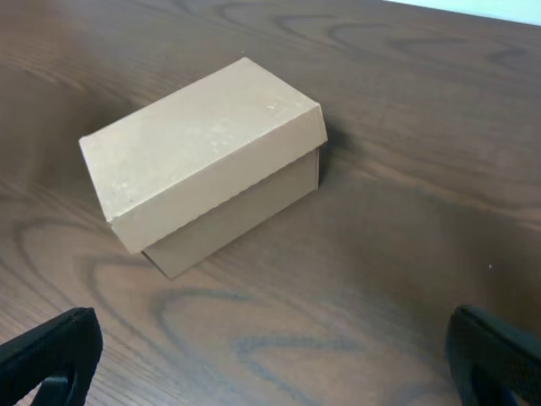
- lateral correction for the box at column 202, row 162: left
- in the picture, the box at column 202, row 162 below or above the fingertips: above
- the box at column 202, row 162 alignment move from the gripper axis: left by 2.2 in, down by 0.9 in
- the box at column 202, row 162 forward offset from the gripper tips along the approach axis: 8.1 in
